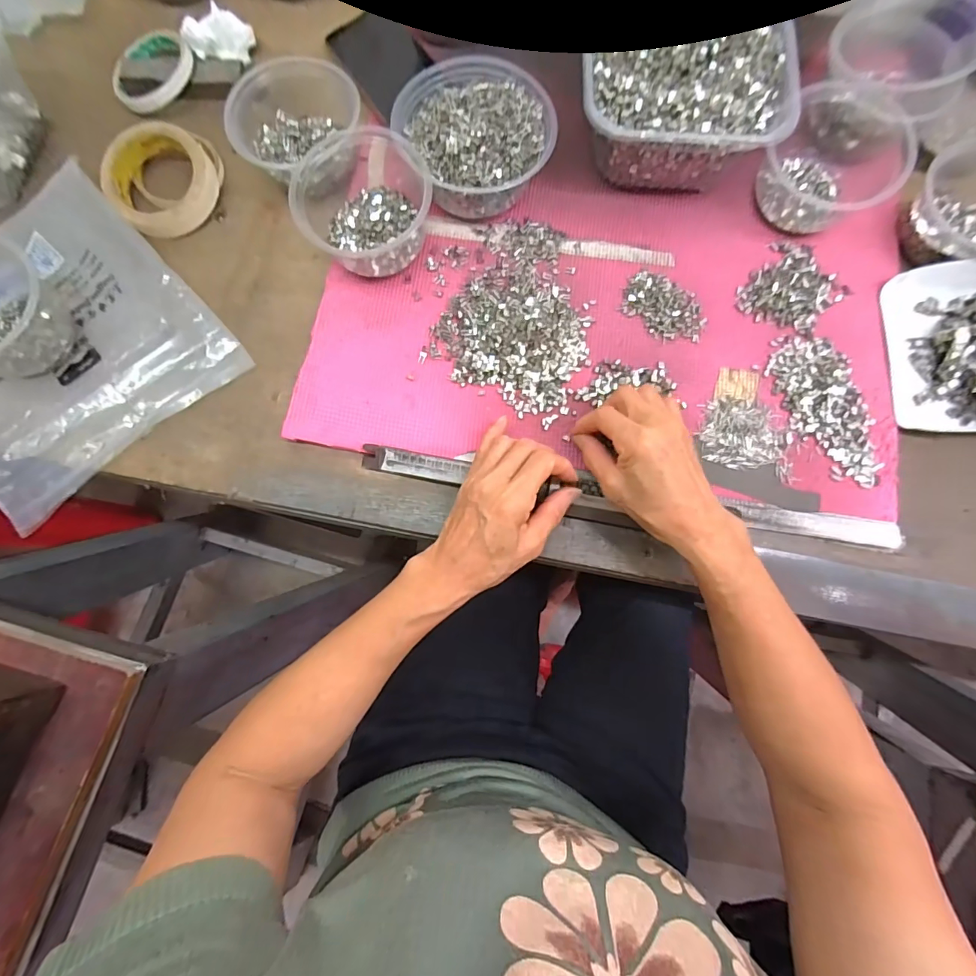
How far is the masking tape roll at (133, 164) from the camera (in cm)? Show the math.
Opposite edges: (99, 177), (224, 177)
Actual size ≈ 11.7 cm
Apparent size = 224 − 99 = 125 px
Focal length ≈ 450 px
Depth = focal length × actual size / apparent size = 450 × 11.7 / 125 = 42.1 cm
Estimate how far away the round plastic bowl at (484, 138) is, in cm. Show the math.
Opposite edges: (429, 67), (511, 208)
Actual size ≈ 14.8 cm
Apparent size = √((511 − 429)² + (208 − 67)²) = 163 px
Depth = focal length × actual size / apparent size = 450 × 14.8 / 163 = 40.9 cm
